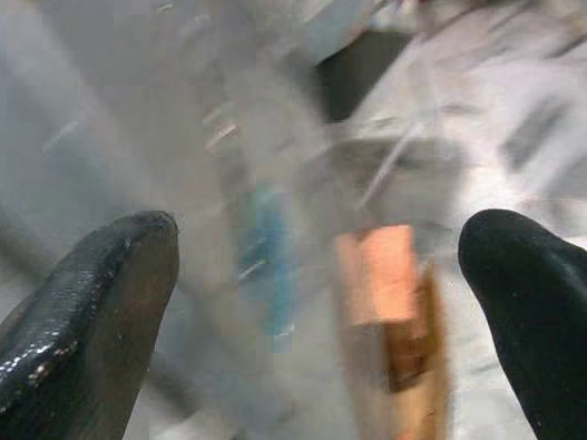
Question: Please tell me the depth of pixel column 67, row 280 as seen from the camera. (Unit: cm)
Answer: 6.8 cm.

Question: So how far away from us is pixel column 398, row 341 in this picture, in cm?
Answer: About 78.1 cm.

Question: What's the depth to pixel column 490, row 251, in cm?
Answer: I'd estimate 9.2 cm.

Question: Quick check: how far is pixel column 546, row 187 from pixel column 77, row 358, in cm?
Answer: That's roughly 115.9 cm.

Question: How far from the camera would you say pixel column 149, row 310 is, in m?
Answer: It's 0.088 m away.

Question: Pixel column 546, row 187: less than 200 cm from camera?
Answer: Yes

